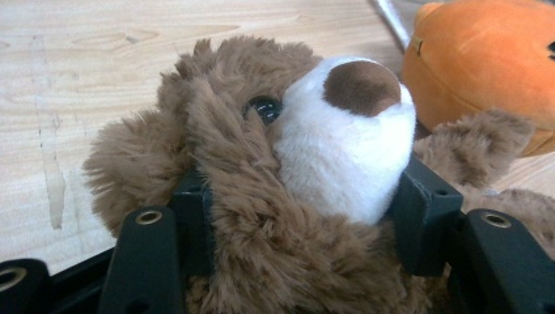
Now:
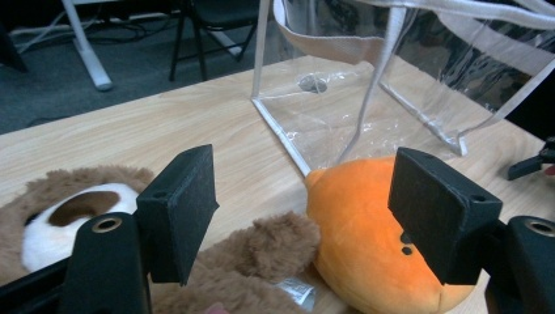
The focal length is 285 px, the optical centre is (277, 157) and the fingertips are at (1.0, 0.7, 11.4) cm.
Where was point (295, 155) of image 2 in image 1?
[388, 14]
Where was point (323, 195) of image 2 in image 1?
[444, 18]
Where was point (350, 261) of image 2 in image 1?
[476, 66]
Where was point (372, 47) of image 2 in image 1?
out of view
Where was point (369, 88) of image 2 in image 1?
out of view
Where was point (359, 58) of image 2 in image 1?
out of view
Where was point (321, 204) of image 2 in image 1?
[439, 26]
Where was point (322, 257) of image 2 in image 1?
[433, 72]
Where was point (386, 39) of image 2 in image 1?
out of view
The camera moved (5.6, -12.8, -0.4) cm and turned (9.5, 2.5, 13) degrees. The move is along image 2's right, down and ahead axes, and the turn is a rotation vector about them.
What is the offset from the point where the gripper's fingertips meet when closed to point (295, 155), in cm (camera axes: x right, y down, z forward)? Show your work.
Same point in image 1: (388, 14)
Lens distortion: small
Corrected for the turn = (388, 14) rotated by (-9.5, -2.5, -13) degrees = (340, 52)
Parallax in y = 52 - 155 = -103 px
Pixels from centre = 52 - 157 = -105 px
Depth = (focal length * move down - pixels from centre * move ahead) / parallax = (285 * (-12.8) - (-105) * (-0.4)) / (-103) = (-3648 - 42) / (-103) = -3690 / (-103) = 35.8 cm
Right of the camera = (x - centre x) * depth / focal length = (295 - 277) * 35.8 / 285 = 2.3 cm
Down from the camera = (y - centre y) * depth / focal length = (155 - 157) * 35.8 / 285 = -0.3 cm
From the fingertips = (right, down, depth) - fingertips = (2.3, -0.3, 35.8) - (1.0, 0.7, 11.4) = (1.3, -1.0, 24.4) cm
If I closed now, would that point be between the fingertips? no
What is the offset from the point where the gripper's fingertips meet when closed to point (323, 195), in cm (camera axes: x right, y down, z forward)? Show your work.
Same point in image 1: (444, 18)
Lens distortion: small
Corrected for the turn = (444, 18) rotated by (-9.5, -2.5, -13) degrees = (390, 46)
Parallax in y = 46 - 195 = -149 px
Pixels from centre = 46 - 157 = -111 px
Depth = (focal length * move down - pixels from centre * move ahead) / parallax = (285 * (-12.8) - (-111) * (-0.4)) / (-149) = (-3648 - 44.4) / (-149) = -3692.4 / (-149) = 24.8 cm
Right of the camera = (x - centre x) * depth / focal length = (323 - 277) * 24.8 / 285 = 4.0 cm
Down from the camera = (y - centre y) * depth / focal length = (195 - 157) * 24.8 / 285 = 3.3 cm
From the fingertips = (right, down, depth) - fingertips = (4.0, 3.3, 24.8) - (1.0, 0.7, 11.4) = (3.0, 2.6, 13.4) cm
If I closed now, would that point be between the fingertips? no
